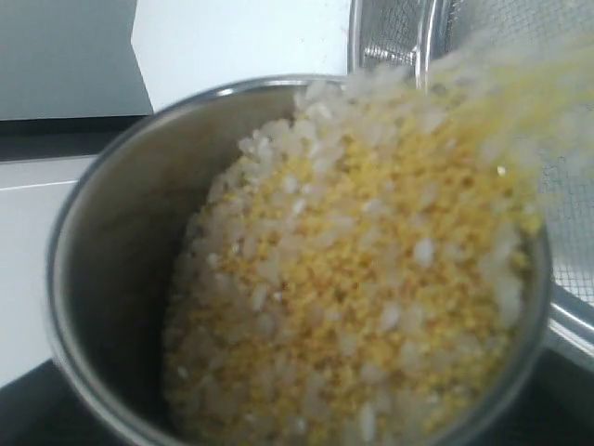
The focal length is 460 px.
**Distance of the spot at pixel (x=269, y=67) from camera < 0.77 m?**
yes

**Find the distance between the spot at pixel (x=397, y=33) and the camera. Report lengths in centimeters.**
19.7

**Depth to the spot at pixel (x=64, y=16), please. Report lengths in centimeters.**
62.8

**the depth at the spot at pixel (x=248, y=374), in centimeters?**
7.7

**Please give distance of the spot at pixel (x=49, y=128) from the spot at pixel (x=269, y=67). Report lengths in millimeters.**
625

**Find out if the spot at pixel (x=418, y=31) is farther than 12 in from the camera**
no

